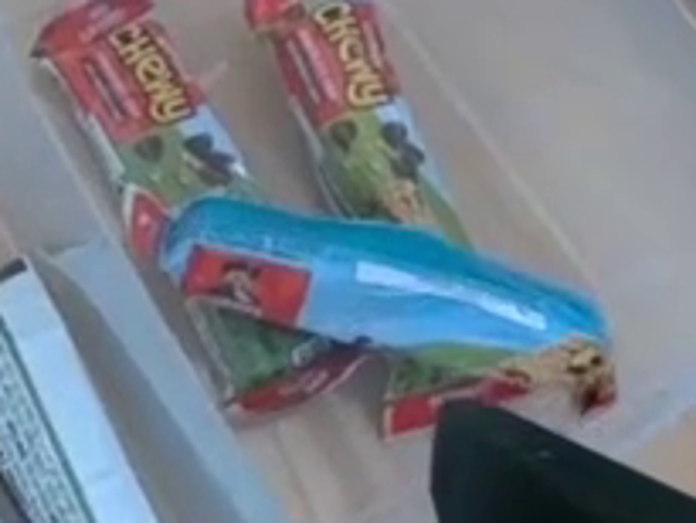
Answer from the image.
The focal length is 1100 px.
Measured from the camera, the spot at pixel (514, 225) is 33 centimeters away.
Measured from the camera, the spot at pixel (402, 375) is 30 centimeters away.
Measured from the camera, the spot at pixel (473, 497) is 10 centimeters away.
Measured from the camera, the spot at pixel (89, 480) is 26 centimeters away.
